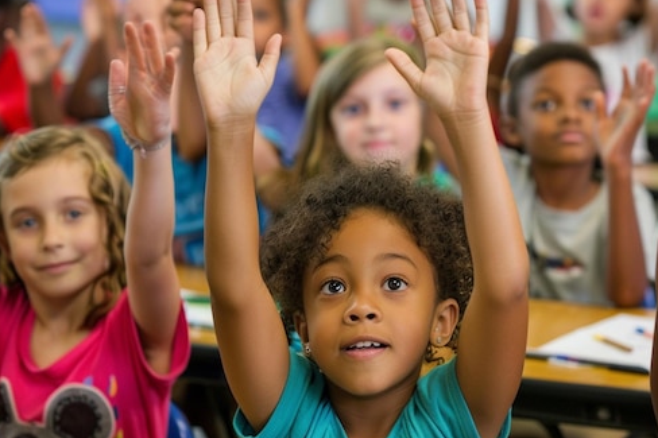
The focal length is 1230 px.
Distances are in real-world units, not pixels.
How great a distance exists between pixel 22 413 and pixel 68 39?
5.33ft

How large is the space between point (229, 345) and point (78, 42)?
23.1 feet

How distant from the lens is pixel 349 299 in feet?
4.95

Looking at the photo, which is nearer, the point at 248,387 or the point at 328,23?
the point at 248,387

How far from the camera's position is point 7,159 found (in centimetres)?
212

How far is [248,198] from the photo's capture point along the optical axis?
145 centimetres

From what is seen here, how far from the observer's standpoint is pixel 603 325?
2.44 metres

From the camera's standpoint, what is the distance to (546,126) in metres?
2.95

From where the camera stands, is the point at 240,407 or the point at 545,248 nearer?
the point at 240,407

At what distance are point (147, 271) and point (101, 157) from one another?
13.5 inches

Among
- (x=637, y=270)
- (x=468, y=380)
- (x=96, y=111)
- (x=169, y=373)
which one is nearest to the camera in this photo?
(x=468, y=380)

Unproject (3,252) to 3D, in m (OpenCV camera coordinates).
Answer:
(-0.56, 0.06, 2.14)

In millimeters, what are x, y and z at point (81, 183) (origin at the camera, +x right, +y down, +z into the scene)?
(-415, -59, 2073)

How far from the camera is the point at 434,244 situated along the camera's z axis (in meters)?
1.58

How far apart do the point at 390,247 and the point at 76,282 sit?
708 mm

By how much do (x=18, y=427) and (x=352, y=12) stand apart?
426cm

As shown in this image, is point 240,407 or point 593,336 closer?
point 240,407

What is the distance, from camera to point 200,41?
4.84ft

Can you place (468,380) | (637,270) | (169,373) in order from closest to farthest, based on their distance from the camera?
(468,380) < (169,373) < (637,270)

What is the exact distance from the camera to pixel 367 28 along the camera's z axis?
637cm

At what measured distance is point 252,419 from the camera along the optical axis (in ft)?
5.03

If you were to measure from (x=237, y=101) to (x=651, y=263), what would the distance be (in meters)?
1.59

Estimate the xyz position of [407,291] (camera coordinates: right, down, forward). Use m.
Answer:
(0.10, 0.09, 1.52)
